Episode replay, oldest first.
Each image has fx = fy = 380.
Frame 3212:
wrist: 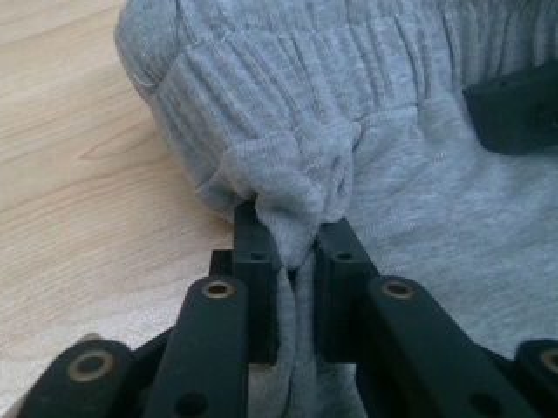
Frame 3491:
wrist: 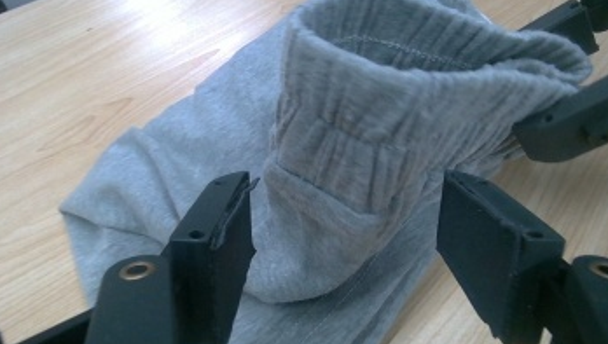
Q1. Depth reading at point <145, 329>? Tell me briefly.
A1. Looks like 5.4 cm.

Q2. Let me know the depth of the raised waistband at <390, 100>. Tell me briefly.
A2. About 10.0 cm from the camera.

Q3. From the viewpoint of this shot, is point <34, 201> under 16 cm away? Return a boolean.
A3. false

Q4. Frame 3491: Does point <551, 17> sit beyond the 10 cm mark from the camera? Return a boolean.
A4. true

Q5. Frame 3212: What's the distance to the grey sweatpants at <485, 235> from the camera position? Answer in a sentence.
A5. I'd say 10.4 cm.

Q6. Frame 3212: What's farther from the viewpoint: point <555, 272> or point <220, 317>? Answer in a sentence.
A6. Point <555, 272> is farther.

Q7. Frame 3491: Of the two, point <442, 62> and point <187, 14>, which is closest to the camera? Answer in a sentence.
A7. I'd say point <442, 62>.

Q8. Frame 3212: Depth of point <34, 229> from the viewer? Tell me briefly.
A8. 10.7 cm from the camera.

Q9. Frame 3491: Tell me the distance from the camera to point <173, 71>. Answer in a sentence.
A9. That's 26.4 cm.

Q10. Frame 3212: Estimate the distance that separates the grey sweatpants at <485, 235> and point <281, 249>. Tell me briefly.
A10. ~5.7 cm

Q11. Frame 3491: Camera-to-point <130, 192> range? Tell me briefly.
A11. Approximately 16.6 cm.

